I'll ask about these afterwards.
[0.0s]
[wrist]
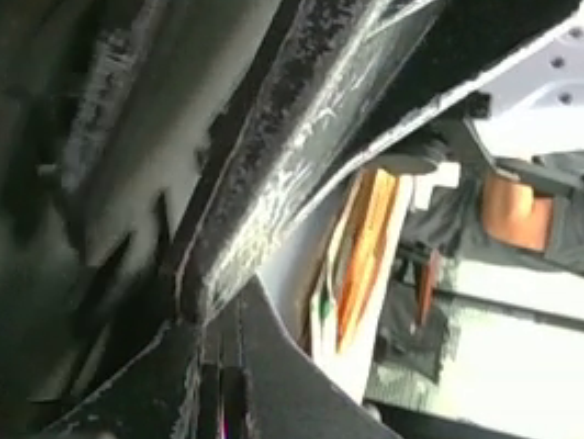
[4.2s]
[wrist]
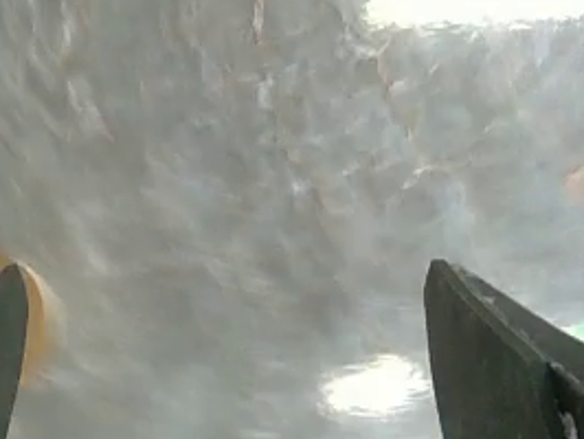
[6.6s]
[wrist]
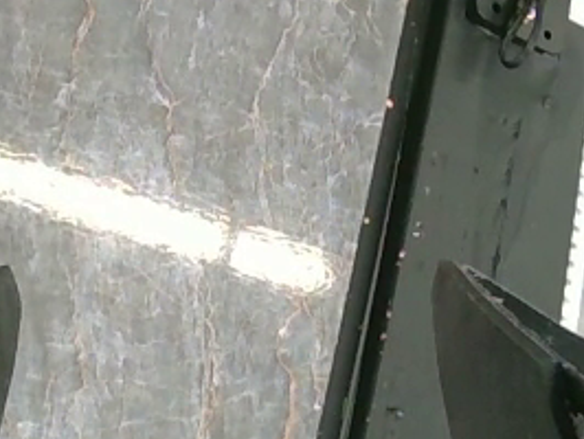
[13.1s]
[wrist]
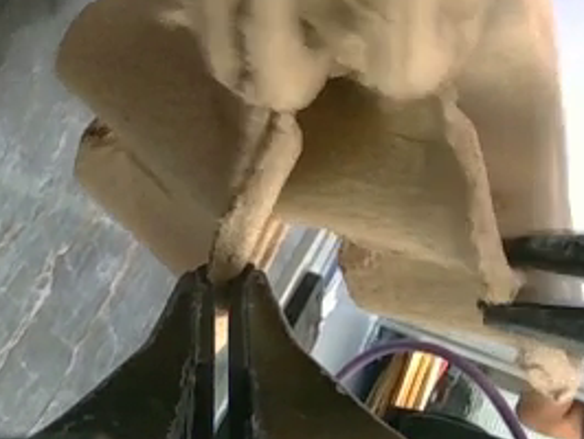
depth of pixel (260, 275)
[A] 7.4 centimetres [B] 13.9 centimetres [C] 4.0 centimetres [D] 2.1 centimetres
B
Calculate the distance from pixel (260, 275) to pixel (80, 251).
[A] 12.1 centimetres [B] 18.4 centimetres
A
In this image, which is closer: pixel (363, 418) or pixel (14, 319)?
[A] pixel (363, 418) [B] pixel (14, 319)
A
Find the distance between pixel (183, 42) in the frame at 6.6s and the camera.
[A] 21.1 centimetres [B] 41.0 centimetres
B
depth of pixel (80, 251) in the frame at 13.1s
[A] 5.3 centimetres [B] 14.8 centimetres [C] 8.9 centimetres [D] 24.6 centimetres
D
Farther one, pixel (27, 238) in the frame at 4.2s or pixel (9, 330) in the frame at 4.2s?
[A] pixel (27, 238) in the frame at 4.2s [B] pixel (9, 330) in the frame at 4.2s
A
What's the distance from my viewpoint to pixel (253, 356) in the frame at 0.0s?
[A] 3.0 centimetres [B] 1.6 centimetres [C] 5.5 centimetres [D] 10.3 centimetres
D
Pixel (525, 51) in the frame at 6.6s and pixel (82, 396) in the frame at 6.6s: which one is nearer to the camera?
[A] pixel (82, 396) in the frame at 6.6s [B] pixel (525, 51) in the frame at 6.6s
A
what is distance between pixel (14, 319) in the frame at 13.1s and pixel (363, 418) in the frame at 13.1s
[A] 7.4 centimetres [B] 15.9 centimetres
B
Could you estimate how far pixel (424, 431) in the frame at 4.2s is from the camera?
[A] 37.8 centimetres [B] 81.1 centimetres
A
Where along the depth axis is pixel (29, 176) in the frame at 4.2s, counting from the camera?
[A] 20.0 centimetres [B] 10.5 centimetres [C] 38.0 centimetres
C
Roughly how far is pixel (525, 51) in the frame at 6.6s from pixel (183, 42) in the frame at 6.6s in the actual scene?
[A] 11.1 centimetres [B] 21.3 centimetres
B
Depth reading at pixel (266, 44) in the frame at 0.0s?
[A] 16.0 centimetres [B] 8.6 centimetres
B
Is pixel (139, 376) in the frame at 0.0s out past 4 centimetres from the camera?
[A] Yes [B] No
A
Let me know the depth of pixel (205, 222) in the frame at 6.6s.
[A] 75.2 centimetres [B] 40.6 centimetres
B
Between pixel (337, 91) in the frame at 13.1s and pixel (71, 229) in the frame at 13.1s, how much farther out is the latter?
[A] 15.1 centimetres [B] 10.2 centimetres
B
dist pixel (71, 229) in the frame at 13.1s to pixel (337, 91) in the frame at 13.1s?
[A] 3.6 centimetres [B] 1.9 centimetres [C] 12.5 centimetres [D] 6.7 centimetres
C
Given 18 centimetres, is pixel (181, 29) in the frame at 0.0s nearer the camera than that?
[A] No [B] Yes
B
